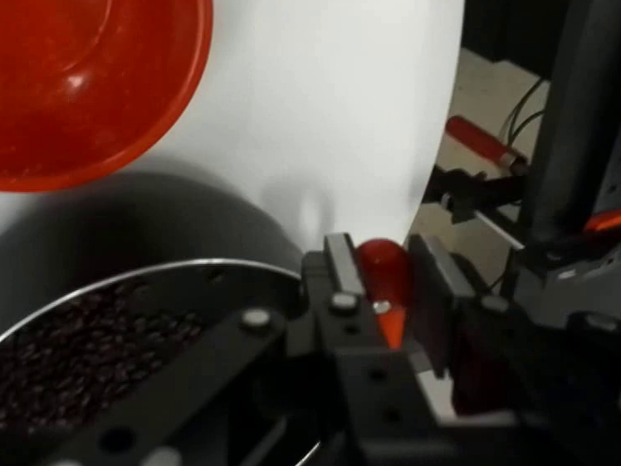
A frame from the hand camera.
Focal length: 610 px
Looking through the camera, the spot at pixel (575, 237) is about 45.5 cm away.
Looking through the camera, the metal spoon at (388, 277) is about 15.6 cm away.
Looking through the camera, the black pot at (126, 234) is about 30.5 cm away.
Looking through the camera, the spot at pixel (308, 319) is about 12.8 cm away.
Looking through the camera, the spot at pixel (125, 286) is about 39.5 cm away.
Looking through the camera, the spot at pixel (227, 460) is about 10.4 cm away.
